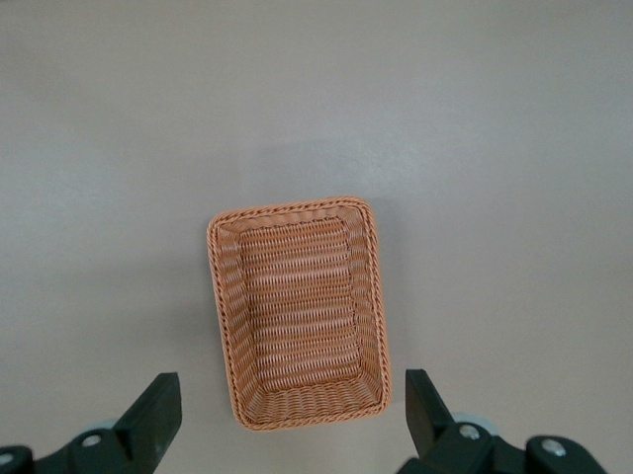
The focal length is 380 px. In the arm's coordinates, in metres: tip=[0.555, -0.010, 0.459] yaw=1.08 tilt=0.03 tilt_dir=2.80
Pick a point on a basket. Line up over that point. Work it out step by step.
Basket: at (223, 316)
Going straight down, the gripper lands at: (311, 252)
Error right in the picture ≈ -0.130 m
Error up in the picture ≈ -0.089 m
Picture right, in the arm's axes = (cos(yaw), sin(yaw)) = (cos(1.08), sin(1.08)) = (0.471, 0.882)
Picture up, in the arm's axes = (-sin(yaw), cos(yaw)) = (-0.882, 0.471)
Move = error right · picture right + error up · picture up = -0.130 · (0.471, 0.882) + (-0.089) · (-0.882, 0.471) = (0.017, -0.157) m
Goal = tip + move = (0.555, -0.010) + (0.017, -0.157) = (0.572, -0.167) m
Distance to move = √(0.017² + (-0.157)²) = 0.158 m
Already lined up (within 0.02 m)? 0.158 ≥ 0.02, so no
